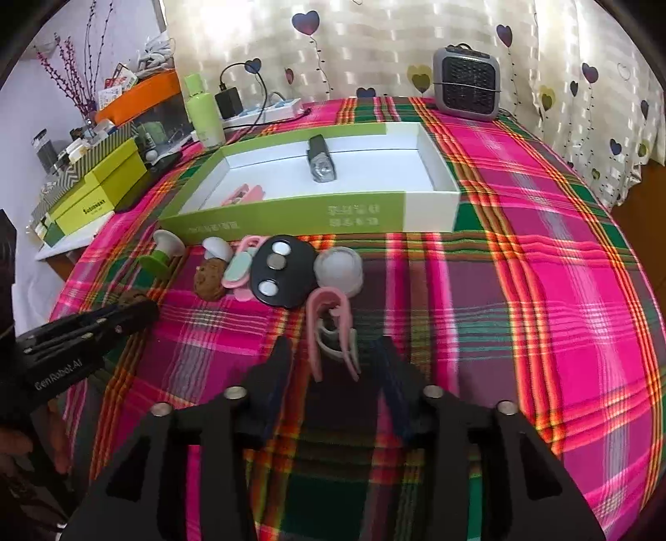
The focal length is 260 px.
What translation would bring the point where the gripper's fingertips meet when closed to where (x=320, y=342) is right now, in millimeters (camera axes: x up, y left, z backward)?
(3, 7, -1)

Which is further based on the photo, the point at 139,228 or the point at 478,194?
the point at 139,228

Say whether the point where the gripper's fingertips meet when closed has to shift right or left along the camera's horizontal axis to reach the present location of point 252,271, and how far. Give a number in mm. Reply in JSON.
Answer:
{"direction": "left", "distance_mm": 48}

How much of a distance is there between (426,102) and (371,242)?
440 millimetres

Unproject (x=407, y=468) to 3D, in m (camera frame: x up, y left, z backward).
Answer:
(-0.085, -0.034, -0.088)

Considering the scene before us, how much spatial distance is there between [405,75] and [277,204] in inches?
21.54

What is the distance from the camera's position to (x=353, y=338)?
12.6 cm

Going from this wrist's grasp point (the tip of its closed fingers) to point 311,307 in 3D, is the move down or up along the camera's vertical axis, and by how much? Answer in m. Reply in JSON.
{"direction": "up", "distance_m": 0.022}

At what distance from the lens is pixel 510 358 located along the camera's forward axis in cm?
10.9

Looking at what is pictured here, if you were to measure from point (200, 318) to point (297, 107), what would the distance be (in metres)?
0.456

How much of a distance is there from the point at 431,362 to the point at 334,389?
51mm

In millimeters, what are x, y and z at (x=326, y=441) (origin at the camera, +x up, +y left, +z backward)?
(-76, 3, -102)

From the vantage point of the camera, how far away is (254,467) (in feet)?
0.315

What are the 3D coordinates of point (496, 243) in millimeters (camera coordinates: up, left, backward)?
(26, -120, -157)

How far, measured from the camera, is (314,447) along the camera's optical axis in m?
0.101

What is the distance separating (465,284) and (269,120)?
46.8 centimetres

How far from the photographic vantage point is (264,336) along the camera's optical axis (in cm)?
14.3

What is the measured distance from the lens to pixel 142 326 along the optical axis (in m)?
0.140

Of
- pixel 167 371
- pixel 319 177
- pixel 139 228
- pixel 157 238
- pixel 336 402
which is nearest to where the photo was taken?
pixel 336 402

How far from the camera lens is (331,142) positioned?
263 millimetres

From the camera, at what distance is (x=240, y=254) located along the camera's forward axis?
15.8cm

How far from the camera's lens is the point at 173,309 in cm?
16.6

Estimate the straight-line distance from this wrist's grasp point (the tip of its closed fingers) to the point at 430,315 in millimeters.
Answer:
57

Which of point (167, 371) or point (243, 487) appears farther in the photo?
point (167, 371)

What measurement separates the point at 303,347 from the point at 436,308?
0.254ft

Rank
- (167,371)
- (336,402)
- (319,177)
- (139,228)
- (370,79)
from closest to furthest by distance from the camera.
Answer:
(336,402) < (167,371) < (319,177) < (139,228) < (370,79)

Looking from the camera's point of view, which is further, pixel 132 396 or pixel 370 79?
pixel 370 79
